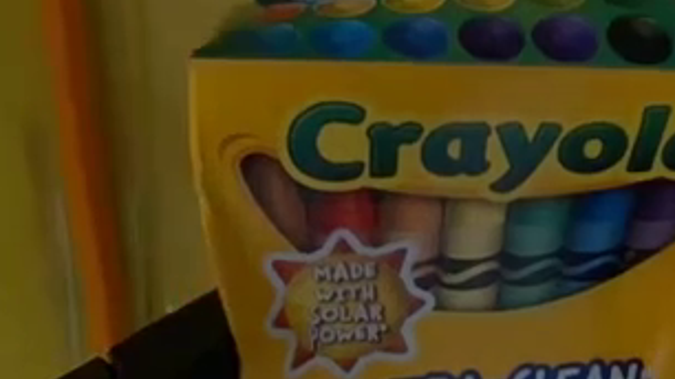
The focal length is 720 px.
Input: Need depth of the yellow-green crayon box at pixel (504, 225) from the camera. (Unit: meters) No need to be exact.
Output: Somewhere near 0.08 meters.
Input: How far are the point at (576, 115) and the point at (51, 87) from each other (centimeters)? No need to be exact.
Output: I get 10 centimeters.
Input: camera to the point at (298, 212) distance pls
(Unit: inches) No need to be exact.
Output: Around 3 inches.
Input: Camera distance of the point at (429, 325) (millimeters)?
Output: Depth: 83 millimeters.
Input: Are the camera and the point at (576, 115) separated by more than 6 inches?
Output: No.
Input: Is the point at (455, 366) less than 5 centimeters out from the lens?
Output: No.
